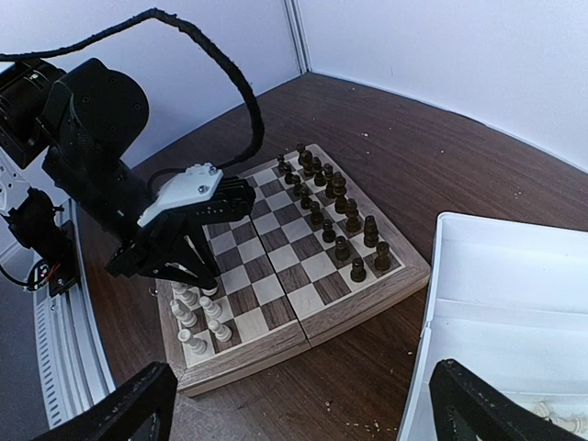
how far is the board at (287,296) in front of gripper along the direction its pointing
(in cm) 18.9
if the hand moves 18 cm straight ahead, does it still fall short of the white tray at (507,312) no
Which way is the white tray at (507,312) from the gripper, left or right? right
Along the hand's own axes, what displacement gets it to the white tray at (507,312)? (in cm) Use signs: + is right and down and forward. [21.2, 10.6, 13.7]
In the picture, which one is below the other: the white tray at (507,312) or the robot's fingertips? the robot's fingertips
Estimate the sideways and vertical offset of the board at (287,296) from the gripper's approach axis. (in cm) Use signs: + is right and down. [-1.4, 10.9]
